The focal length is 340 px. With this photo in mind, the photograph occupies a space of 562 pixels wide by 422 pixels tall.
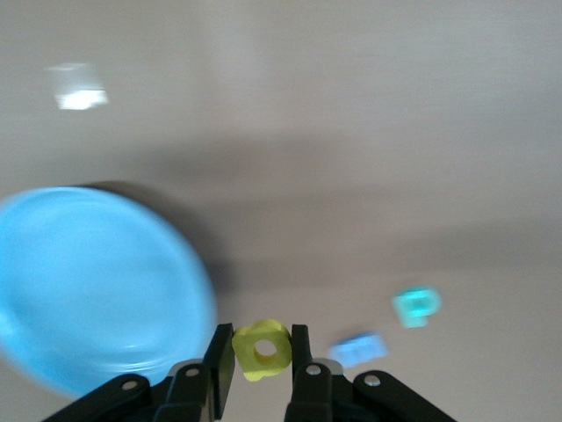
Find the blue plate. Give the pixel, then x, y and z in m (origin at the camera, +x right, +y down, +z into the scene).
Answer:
[97, 290], at (-0.160, 0.065, 0.290)

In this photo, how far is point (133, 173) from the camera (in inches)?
10.28

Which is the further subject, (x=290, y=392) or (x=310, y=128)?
(x=290, y=392)

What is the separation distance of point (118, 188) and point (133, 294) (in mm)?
91

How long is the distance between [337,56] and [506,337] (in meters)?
0.258

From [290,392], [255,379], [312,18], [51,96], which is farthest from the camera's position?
[290,392]

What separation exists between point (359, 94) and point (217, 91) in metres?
0.099

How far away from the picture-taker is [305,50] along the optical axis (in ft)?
0.739

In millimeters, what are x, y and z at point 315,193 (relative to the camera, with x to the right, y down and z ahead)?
(24, -16, 254)

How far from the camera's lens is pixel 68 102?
24.9 centimetres

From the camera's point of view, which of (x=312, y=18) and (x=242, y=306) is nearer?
(x=312, y=18)

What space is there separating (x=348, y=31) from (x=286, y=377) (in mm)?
284

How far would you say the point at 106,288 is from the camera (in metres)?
0.289

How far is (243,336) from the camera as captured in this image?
0.483 ft

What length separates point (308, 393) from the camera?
102mm

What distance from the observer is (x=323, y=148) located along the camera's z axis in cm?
24.4

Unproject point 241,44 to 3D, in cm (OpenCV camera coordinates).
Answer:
(-2.9, -11.4, 22.7)

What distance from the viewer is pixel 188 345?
0.962ft
